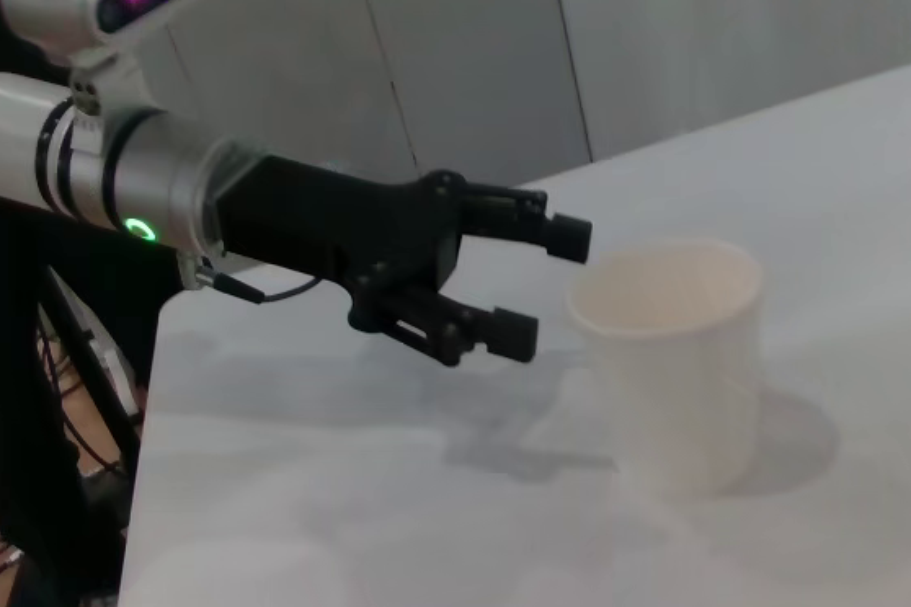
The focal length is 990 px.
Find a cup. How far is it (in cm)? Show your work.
Pixel: (665, 310)
Opposite edges: (651, 245), (727, 485)
Size in pixels = √((727 − 651)² + (485 − 245)²) = 252 px
True size ≈ 9.9 cm
Distance from the camera = focal length × true size ÷ size in pixels = 990 × 9.9 ÷ 252 = 38.9 cm
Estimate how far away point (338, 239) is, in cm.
38.2
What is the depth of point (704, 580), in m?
0.349
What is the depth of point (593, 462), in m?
0.418
